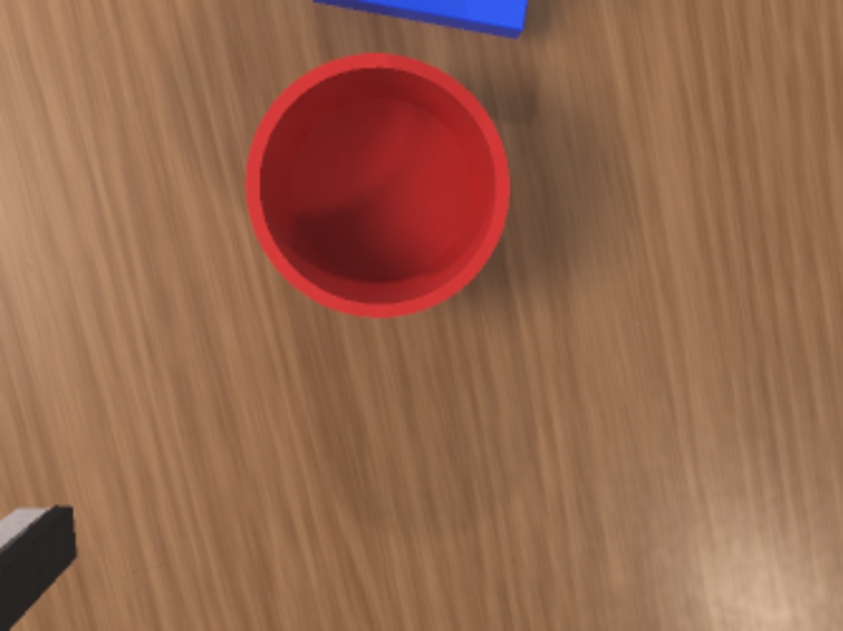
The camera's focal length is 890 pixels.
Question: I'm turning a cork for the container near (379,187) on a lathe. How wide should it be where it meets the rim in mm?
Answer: 72

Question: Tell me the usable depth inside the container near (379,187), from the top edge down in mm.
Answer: 39

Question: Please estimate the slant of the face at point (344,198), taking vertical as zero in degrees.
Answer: 90

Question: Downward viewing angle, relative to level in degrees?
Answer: 83

